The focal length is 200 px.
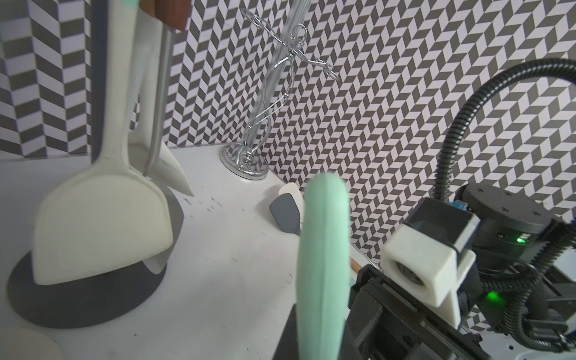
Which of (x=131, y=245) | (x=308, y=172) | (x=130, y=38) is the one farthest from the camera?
(x=308, y=172)

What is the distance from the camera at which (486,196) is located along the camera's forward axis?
181 millimetres

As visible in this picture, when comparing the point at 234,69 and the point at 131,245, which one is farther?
the point at 234,69

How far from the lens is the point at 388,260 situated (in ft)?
0.38

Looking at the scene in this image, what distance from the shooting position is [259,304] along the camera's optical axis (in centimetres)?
34.6

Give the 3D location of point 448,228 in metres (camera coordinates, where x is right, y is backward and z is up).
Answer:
(0.074, -0.106, -0.017)

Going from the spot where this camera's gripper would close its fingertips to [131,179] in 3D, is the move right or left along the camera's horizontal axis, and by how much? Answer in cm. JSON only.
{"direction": "left", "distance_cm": 15.8}

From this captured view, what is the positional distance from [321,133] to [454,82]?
35.8cm

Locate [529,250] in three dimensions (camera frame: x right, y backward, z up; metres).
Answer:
(0.189, -0.171, -0.045)

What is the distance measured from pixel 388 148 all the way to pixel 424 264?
0.54m

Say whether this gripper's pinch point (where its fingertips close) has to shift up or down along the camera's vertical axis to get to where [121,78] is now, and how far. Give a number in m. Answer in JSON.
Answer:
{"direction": "up", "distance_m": 0.123}

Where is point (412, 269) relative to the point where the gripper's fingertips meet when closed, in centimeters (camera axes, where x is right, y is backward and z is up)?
(5.5, -1.0, 1.4)

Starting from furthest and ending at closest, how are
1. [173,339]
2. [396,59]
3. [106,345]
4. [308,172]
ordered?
[308,172] → [396,59] → [173,339] → [106,345]

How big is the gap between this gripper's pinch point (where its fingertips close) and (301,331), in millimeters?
40

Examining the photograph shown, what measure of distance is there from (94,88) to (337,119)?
56.5cm

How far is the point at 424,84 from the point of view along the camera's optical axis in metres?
0.52

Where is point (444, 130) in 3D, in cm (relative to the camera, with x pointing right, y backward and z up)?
(35.7, -52.2, 15.3)

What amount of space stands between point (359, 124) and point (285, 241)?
0.39 m

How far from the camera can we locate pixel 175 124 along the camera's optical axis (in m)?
0.48

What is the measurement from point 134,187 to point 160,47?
11.5 cm

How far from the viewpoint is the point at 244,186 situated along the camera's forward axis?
1.799 ft

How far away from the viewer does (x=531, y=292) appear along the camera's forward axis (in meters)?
0.18

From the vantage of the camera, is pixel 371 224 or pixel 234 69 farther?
pixel 371 224

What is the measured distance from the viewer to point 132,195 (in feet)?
0.61

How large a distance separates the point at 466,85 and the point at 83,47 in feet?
2.40

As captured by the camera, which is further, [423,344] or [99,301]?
[99,301]

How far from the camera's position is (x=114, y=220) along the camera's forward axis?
0.603ft
